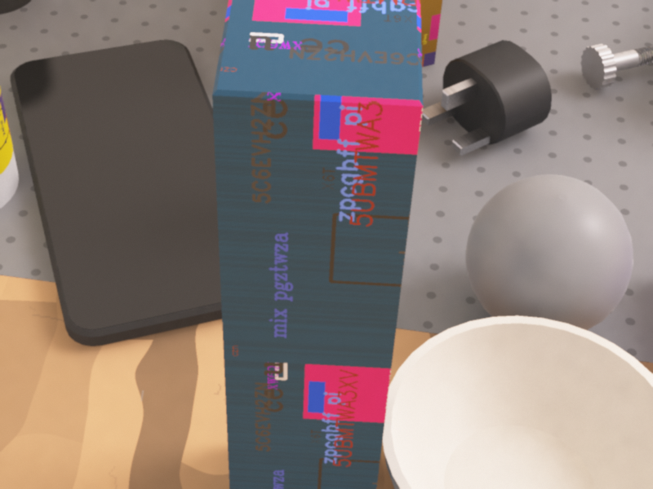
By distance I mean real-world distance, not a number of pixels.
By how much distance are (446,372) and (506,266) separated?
4.0cm

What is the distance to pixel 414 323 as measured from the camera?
417 millimetres

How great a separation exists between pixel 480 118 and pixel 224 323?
0.243m

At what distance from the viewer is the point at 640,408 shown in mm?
365

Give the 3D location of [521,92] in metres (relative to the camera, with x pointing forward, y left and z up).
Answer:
(0.468, -0.078, 0.061)

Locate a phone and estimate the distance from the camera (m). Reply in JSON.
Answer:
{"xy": [124, 187], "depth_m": 0.449}

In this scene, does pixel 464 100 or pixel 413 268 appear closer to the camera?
pixel 413 268

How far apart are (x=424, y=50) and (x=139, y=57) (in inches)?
4.91

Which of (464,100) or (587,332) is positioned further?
(464,100)

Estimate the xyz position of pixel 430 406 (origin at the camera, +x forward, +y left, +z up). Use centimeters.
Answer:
(37.4, -3.3, -5.2)

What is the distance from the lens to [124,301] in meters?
0.409

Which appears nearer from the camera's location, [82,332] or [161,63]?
[82,332]

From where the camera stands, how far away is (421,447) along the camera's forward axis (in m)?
0.367

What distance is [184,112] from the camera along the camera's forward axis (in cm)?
48.2

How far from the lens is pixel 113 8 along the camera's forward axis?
0.546 meters

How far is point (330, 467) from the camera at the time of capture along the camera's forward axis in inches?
11.95

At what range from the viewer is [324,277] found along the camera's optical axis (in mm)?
251

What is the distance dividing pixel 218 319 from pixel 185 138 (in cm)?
9.2
